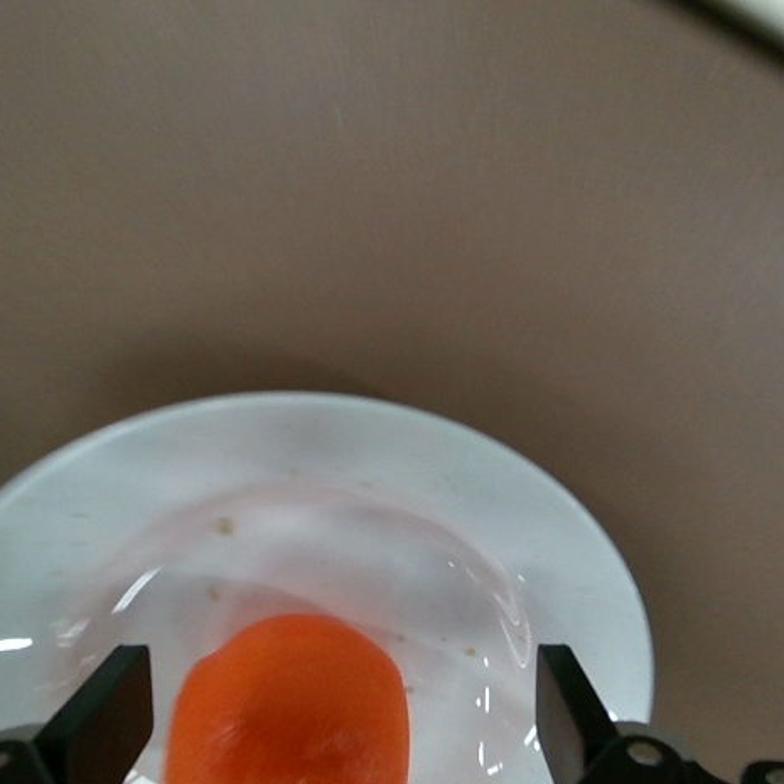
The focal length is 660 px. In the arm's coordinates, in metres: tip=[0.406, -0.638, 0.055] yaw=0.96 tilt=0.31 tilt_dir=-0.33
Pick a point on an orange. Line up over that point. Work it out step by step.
Orange: pixel (289, 717)
Going straight down, the gripper lands at: (339, 544)
Gap right in the picture ≈ -0.016 m
Gap up in the picture ≈ -0.023 m
Picture right, in the arm's axes = (cos(yaw), sin(yaw)) = (cos(0.96), sin(0.96)) = (0.574, 0.819)
Picture up, in the arm's axes = (-sin(yaw), cos(yaw)) = (-0.819, 0.574)
Move = gap right × picture right + gap up × picture up = -0.016 × (0.574, 0.819) + (-0.023) × (-0.819, 0.574) = (0.010, -0.026) m
Goal = tip + move = (0.406, -0.638) + (0.010, -0.026) = (0.416, -0.664) m
Distance to move = √(0.010² + (-0.026)²) = 0.028 m
Lined up to begin with (within 0.02 m)? 0.028 ≥ 0.02, so no
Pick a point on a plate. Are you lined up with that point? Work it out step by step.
Plate: pixel (196, 521)
Going straight down, the gripper lands at: (339, 544)
Gap right in the picture ≈ -0.044 m
Gap up in the picture ≈ 0.013 m
Picture right, in the arm's axes = (cos(yaw), sin(yaw)) = (cos(0.96), sin(0.96)) = (0.574, 0.819)
Picture up, in the arm's axes = (-sin(yaw), cos(yaw)) = (-0.819, 0.574)
Move = gap right × picture right + gap up × picture up = -0.044 × (0.574, 0.819) + 0.013 × (-0.819, 0.574) = (-0.036, -0.029) m
Goal = tip + move = (0.406, -0.638) + (-0.036, -0.029) = (0.370, -0.667) m
Distance to move = √((-0.036)² + (-0.029)²) = 0.046 m
Lined up (within 0.02 m)? 0.046 ≥ 0.02, so no
